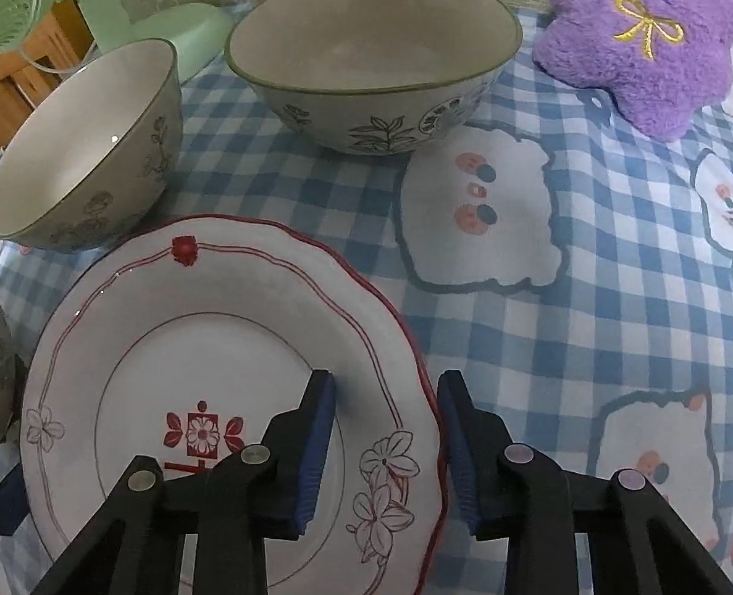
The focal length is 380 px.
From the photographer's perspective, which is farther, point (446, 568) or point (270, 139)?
point (270, 139)

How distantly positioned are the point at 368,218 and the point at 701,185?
0.214 m

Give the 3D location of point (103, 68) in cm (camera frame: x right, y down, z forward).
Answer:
(-15.5, -13.0, 15.1)

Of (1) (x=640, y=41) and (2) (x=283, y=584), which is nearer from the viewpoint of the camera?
(2) (x=283, y=584)

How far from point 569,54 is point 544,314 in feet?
0.562

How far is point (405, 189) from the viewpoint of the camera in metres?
0.174

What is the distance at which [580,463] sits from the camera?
122 millimetres

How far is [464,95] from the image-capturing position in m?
0.118

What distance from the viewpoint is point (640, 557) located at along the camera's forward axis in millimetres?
43

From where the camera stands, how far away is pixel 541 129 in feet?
0.599

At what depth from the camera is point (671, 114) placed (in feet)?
0.526

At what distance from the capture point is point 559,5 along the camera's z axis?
0.167 metres

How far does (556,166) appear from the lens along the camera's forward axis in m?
0.172

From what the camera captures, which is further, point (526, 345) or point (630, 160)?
point (630, 160)

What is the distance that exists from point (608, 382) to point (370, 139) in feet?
0.453

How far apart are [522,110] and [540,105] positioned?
1.5 centimetres

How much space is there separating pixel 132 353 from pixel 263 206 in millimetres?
93

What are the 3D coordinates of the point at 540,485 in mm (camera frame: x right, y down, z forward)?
(35, 39, 65)

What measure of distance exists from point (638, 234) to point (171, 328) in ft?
0.740

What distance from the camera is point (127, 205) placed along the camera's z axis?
5.36 inches

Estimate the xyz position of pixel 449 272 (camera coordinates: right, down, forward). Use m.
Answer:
(0.034, -0.010, 0.155)
